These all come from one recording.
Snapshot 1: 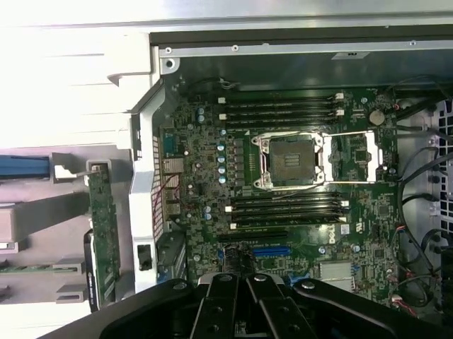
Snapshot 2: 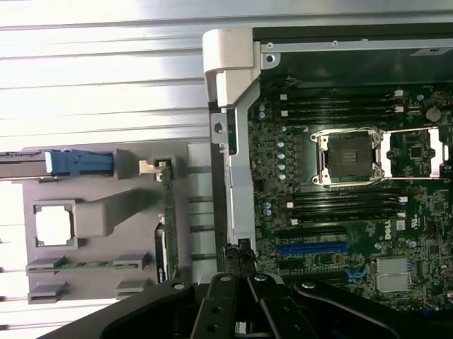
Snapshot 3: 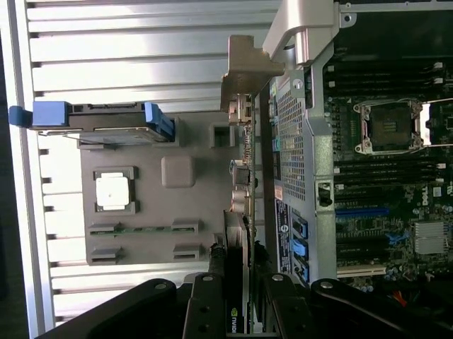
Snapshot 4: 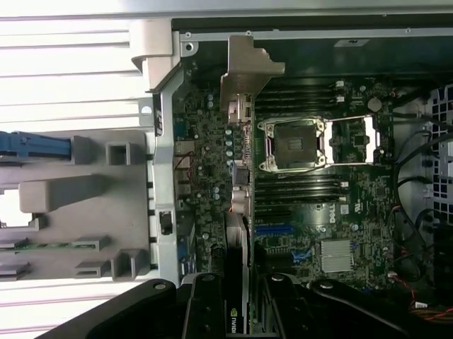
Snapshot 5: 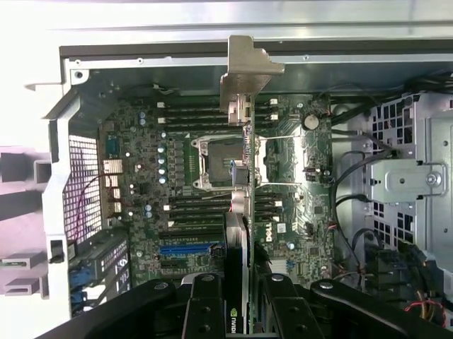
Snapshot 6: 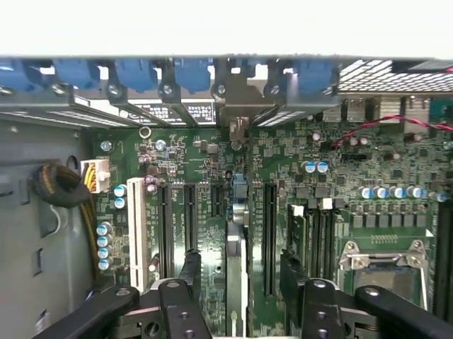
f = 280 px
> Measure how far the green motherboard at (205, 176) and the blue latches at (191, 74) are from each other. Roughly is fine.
My estimate is 13 cm.
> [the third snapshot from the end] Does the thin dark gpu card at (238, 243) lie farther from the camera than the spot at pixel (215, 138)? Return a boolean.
False
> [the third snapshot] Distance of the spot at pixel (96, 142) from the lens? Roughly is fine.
Looks like 33 cm.
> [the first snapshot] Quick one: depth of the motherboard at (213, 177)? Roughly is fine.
The motherboard at (213, 177) sits about 36 cm away.
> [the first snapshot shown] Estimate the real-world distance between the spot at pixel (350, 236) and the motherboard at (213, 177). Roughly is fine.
20 cm
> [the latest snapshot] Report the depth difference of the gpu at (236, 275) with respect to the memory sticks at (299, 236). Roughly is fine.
That's about -4 cm.
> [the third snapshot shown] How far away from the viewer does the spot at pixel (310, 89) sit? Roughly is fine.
Close to 25 cm.
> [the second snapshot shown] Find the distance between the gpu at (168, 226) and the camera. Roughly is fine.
30 cm.
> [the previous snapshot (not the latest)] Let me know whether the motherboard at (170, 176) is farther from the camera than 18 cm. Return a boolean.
True
